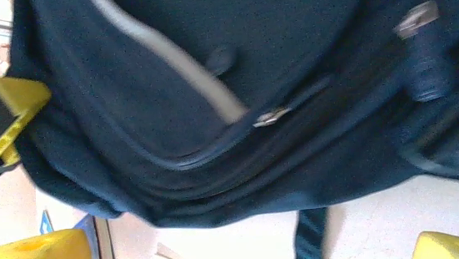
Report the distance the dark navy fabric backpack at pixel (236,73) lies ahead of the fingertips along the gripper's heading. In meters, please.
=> 0.107 m
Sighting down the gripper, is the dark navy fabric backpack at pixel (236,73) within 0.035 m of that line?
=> yes
